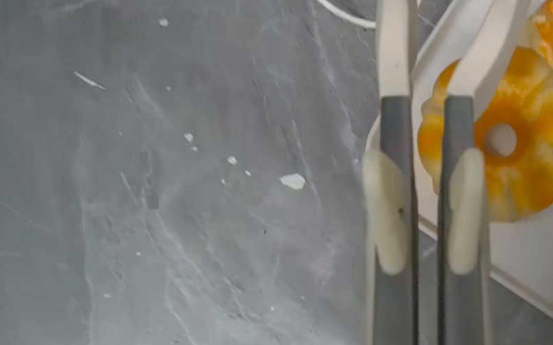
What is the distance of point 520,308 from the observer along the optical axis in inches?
9.59

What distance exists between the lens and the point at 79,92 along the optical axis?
31.6 centimetres

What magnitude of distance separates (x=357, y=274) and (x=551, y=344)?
0.121 meters

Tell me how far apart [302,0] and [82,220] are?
175 millimetres

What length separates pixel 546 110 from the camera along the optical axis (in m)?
0.203

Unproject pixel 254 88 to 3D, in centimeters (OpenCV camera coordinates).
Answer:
(-0.8, -4.7, 30.3)

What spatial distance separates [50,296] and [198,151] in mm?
101

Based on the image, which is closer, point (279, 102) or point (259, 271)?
point (259, 271)

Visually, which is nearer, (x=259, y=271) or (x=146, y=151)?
(x=259, y=271)

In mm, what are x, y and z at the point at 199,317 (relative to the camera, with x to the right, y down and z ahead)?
(-37, 74, 272)

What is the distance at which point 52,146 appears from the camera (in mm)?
309

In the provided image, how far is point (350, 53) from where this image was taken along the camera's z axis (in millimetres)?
300

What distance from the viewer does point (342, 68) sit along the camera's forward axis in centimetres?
29.8

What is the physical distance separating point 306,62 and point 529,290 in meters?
0.189

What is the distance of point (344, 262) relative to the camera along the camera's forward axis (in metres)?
0.267

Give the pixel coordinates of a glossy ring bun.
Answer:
(536, 158)

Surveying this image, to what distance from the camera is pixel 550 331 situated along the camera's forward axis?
9.34 inches
